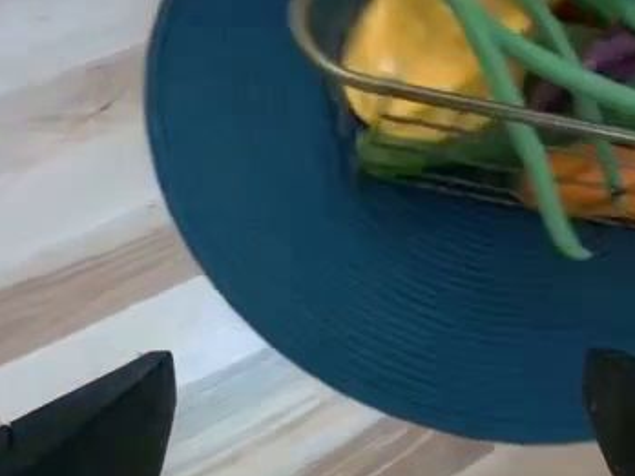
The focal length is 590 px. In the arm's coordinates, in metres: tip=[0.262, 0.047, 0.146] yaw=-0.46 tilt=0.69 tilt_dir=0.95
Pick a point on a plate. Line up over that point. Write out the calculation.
Plate: pixel (468, 341)
Where the gripper would land: (304, 434)
Gap right in the picture ≈ 0.076 m
Gap up in the picture ≈ 0.042 m
Picture right, in the arm's axes = (cos(yaw), sin(yaw)) = (cos(-0.46), sin(-0.46)) = (0.896, -0.444)
Picture up, in the arm's axes = (-sin(yaw), cos(yaw)) = (0.444, 0.896)
Move = gap right * picture right + gap up * picture up = 0.076 * (0.896, -0.444) + 0.042 * (0.444, 0.896) = (0.087, 0.004) m
Goal = tip + move = (0.262, 0.047) + (0.087, 0.004) = (0.349, 0.051) m
Length of the move = sqrt(0.087^2 + 0.004^2) = 0.087 m
Lined up before the move (within 0.02 m)? 0.087 >= 0.02, so no
